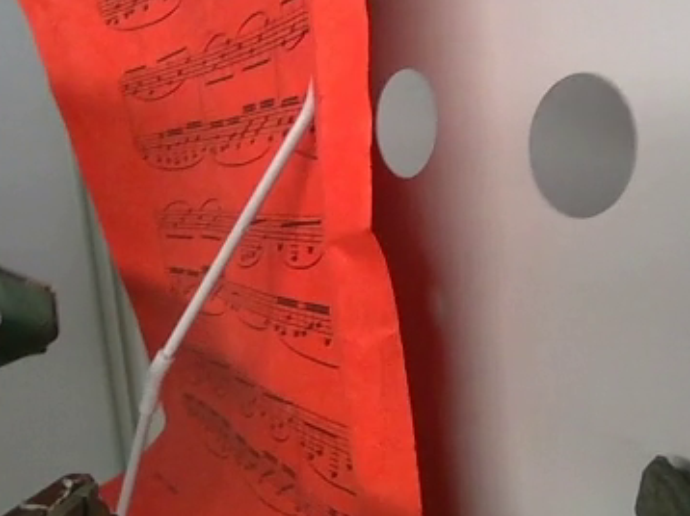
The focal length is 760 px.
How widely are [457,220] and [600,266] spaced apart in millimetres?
32

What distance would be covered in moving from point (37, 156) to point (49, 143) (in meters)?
0.019

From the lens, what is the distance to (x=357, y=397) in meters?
0.121

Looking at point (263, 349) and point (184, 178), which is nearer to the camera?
point (263, 349)

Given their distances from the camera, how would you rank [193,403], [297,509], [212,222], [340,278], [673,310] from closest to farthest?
[673,310]
[340,278]
[297,509]
[212,222]
[193,403]

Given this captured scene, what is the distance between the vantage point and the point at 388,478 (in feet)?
0.400

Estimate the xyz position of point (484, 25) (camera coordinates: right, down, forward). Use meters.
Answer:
(0.022, -0.037, 0.120)

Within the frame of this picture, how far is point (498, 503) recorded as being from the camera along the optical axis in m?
0.130

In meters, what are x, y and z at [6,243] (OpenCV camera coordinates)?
(-0.337, -0.014, 0.762)

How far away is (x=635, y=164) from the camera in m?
0.097

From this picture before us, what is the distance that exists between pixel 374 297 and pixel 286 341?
73 mm

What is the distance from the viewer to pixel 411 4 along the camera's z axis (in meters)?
0.136

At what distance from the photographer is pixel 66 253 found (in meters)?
0.821

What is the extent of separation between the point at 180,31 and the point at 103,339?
0.715m

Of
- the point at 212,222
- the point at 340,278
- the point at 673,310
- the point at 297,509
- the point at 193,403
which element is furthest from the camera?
the point at 193,403

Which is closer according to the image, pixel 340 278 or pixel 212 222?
pixel 340 278

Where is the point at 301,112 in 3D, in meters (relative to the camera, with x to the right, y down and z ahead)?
(-0.009, -0.031, 0.159)

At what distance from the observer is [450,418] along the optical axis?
0.139 metres

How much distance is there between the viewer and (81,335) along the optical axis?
86.0 cm

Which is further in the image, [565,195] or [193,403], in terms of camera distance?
[193,403]

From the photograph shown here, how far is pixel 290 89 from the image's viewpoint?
17.5 centimetres

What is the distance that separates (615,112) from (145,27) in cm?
17.6
